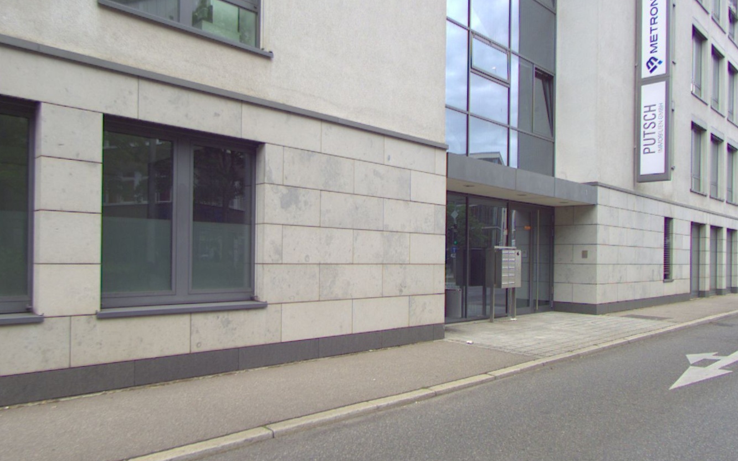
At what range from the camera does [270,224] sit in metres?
6.98

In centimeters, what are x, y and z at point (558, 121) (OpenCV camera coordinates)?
(504, -282, 1572)

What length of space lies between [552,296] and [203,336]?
40.5ft

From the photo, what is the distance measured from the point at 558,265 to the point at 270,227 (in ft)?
35.4

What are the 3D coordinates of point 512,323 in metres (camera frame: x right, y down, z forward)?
(2.95, 1.88, 11.84)

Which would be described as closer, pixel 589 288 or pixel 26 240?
pixel 26 240

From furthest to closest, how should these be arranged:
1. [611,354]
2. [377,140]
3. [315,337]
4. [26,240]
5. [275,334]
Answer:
[611,354] → [377,140] → [315,337] → [275,334] → [26,240]

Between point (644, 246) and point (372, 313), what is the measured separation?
12081 millimetres

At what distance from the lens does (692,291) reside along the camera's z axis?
20861mm

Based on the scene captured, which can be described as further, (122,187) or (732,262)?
(732,262)

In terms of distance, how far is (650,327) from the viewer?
11967 mm

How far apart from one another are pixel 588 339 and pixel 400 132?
4798mm

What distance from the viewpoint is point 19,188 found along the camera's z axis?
4982 mm

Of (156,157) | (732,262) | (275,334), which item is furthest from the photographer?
(732,262)

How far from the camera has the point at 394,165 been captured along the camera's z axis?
887 cm

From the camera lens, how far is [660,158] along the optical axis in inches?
657

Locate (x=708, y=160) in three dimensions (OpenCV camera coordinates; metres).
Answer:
(12.96, -2.54, 23.08)

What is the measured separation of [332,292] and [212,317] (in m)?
1.99

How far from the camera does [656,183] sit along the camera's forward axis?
59.9ft

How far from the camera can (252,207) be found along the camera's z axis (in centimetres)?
707

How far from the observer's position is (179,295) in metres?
6.20

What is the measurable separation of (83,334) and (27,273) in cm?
79
